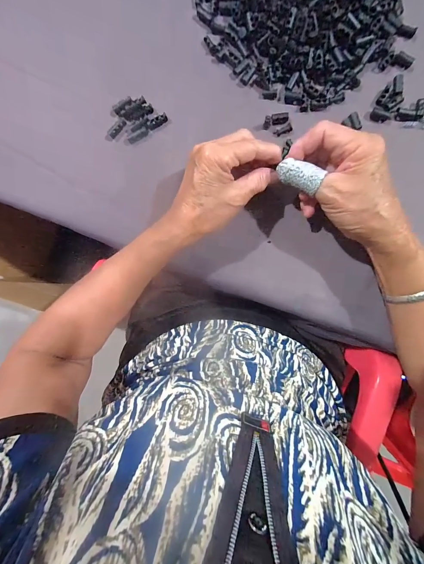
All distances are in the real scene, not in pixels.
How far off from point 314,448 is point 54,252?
34.29 inches

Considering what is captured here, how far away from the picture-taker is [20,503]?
15.9 cm

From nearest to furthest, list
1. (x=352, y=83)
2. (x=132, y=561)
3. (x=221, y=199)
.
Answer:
1. (x=132, y=561)
2. (x=221, y=199)
3. (x=352, y=83)

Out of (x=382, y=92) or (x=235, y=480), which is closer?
(x=235, y=480)

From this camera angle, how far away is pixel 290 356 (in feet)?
1.049

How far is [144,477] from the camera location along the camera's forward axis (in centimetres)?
17.5

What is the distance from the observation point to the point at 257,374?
0.934 feet

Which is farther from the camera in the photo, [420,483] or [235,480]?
[420,483]

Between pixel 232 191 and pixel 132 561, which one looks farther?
pixel 232 191

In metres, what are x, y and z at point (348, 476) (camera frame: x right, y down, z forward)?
(0.117, 0.167, 0.220)

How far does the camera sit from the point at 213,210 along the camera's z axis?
237mm

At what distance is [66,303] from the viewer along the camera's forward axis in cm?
26.8

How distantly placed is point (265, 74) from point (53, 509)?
1.368 ft

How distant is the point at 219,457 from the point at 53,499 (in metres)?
0.109

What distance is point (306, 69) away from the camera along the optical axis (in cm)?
27.5

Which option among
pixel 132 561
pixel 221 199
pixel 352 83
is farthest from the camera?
pixel 352 83

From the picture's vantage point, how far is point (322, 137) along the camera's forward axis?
0.229 m

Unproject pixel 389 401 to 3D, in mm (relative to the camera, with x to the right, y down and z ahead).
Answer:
(234, 158, 337)

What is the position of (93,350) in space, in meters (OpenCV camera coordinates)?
(-0.142, 0.083, 0.308)

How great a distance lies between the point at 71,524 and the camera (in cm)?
15.4

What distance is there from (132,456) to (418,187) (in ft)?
2.066

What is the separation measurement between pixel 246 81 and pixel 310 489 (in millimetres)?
392
